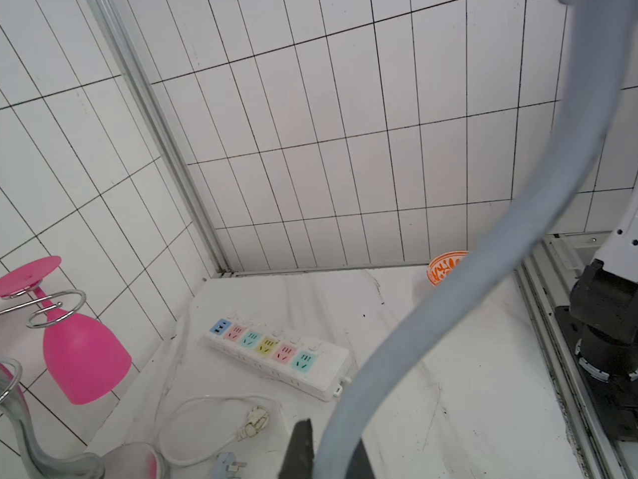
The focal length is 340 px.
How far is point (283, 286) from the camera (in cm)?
75.2
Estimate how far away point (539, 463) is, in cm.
38.4
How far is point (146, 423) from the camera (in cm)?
55.0
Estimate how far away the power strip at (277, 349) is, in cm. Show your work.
Physical size: about 7.5 cm
Endpoints: (267, 373), (286, 330)
Apparent size = sqrt((286 - 267)^2 + (373 - 330)^2) = 47 px
Depth = focal length * physical size / apparent size = 340 * 7.5 / 47 = 54.3 cm
